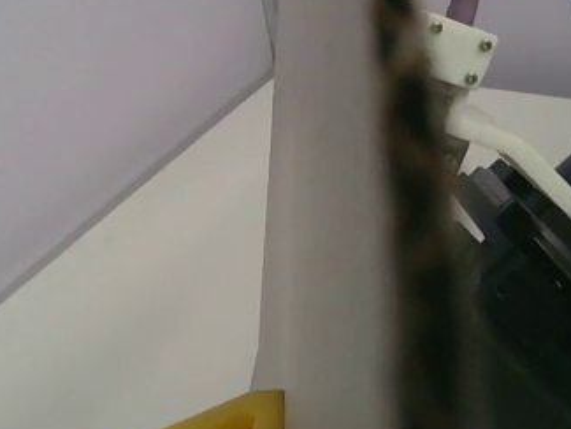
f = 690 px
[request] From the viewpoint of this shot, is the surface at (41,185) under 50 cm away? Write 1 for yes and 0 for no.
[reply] 0
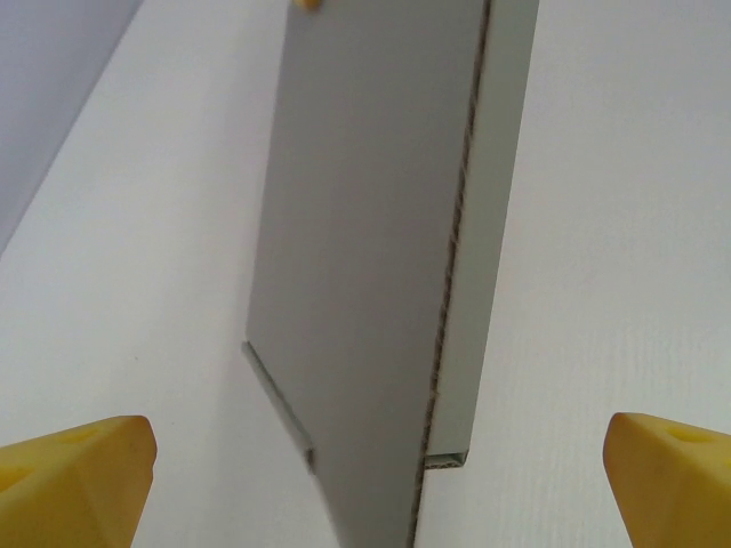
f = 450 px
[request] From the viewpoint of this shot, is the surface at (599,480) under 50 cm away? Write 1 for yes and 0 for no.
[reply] 1
